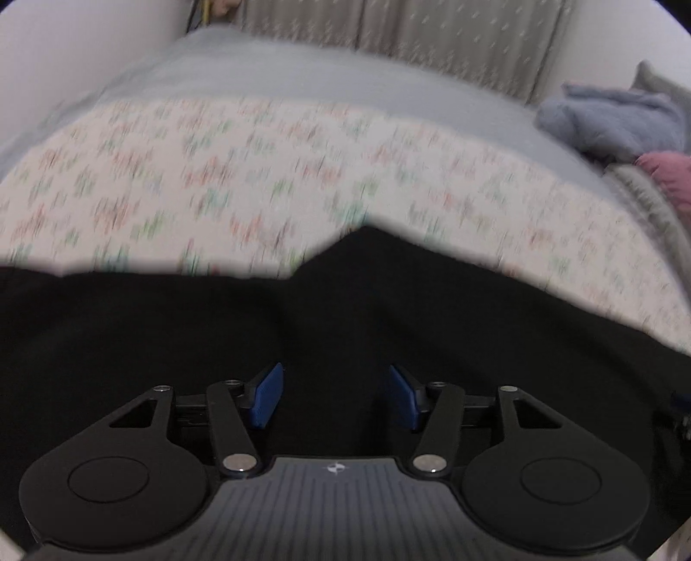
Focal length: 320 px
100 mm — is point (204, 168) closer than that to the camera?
no

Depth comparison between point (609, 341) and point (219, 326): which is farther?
Out of point (609, 341) and point (219, 326), the one further from the camera is point (609, 341).

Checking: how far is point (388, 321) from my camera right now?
The distance from the camera to point (388, 321) is 199 mm.

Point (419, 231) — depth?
The camera sees point (419, 231) at a depth of 280 mm.

